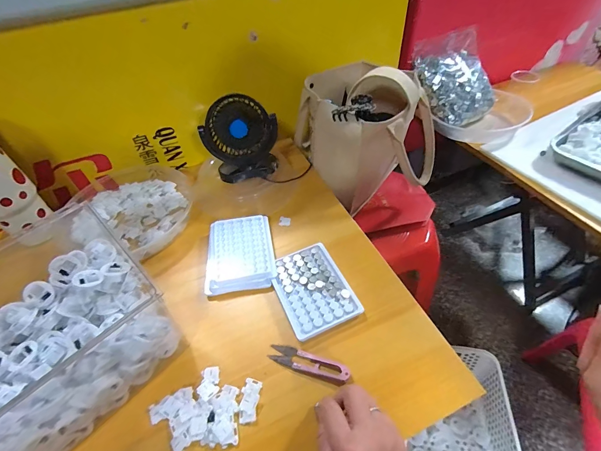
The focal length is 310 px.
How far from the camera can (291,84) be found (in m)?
0.840

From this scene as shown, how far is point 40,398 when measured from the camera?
0.329m

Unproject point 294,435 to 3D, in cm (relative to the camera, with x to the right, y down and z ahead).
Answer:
(-0.7, 23.0, 33.9)

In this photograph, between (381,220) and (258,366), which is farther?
(381,220)

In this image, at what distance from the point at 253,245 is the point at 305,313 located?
13.8 cm

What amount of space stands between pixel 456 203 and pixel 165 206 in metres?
1.189

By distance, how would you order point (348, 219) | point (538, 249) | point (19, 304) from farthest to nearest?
point (538, 249), point (348, 219), point (19, 304)

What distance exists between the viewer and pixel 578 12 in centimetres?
87.0

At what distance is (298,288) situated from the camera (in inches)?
17.59

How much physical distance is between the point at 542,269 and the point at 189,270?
1.147 metres

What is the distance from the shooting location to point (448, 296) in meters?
1.038

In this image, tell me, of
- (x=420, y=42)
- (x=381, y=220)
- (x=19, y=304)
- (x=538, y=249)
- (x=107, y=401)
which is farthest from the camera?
(x=538, y=249)

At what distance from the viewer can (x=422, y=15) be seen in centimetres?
70.3

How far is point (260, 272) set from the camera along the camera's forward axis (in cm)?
45.8

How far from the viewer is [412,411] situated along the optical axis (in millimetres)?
345

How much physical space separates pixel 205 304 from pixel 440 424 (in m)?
0.606

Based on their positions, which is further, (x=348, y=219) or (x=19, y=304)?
(x=348, y=219)

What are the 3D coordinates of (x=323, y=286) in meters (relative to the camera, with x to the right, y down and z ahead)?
(0.033, 0.088, 0.443)

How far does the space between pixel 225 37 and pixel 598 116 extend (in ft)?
2.859

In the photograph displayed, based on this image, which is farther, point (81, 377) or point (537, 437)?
point (537, 437)

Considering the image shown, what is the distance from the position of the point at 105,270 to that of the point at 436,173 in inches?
51.00

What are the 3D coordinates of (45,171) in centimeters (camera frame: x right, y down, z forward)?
(-46.3, -9.8, 56.3)

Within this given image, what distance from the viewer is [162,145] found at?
62.6cm
